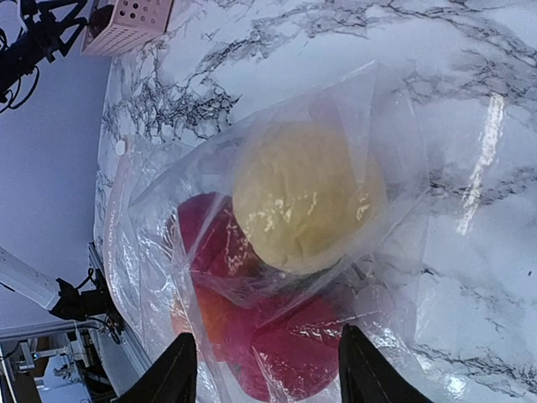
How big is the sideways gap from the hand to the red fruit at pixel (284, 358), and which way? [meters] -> 0.011m to the right.
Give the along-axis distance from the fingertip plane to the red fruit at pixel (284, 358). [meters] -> 0.024m.
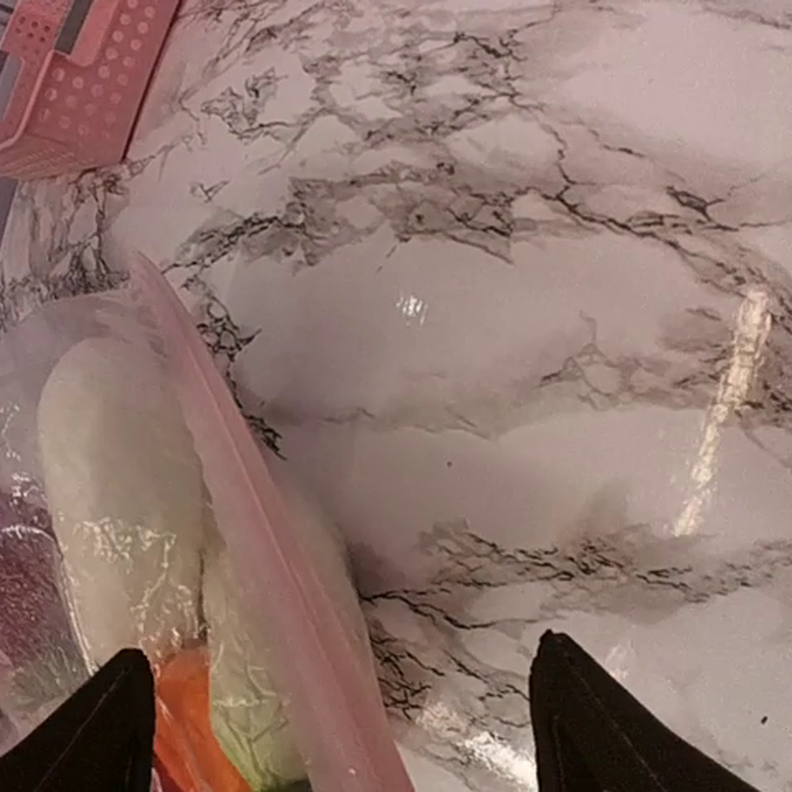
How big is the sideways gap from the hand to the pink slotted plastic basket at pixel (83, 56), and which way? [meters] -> 0.165m to the left.
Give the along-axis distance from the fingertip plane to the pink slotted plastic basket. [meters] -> 0.318m.
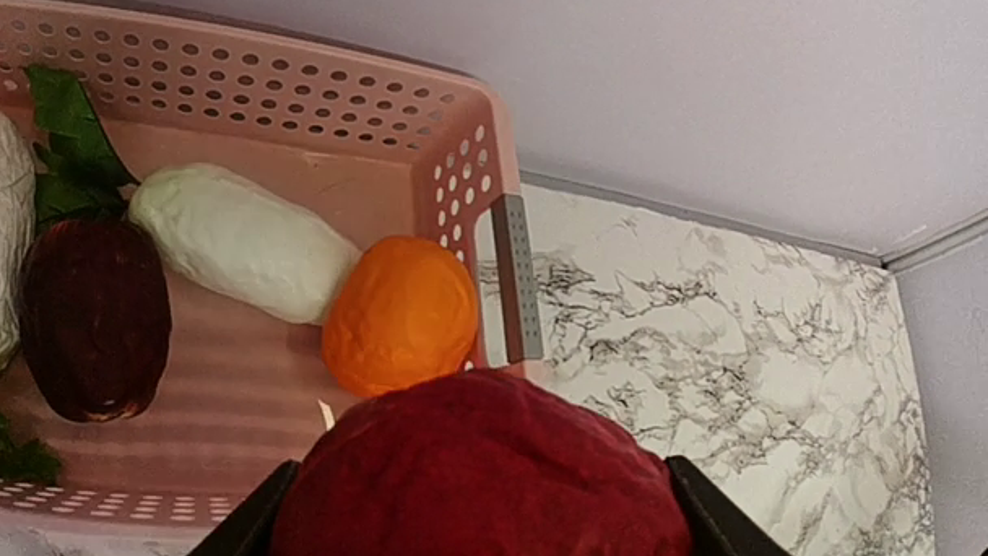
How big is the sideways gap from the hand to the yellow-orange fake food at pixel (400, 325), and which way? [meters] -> 0.033m to the left.
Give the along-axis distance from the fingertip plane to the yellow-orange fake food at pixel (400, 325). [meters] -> 0.115m.
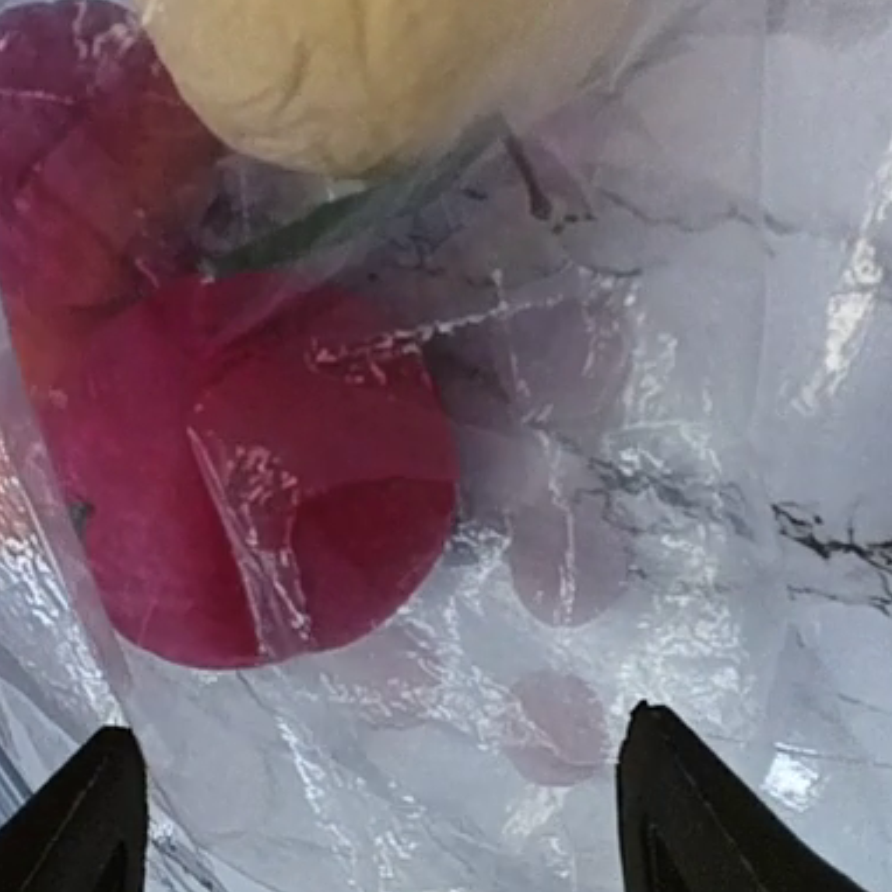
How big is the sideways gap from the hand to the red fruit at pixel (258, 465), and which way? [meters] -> 0.018m to the left.
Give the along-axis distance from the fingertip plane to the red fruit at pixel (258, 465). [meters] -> 0.043m.
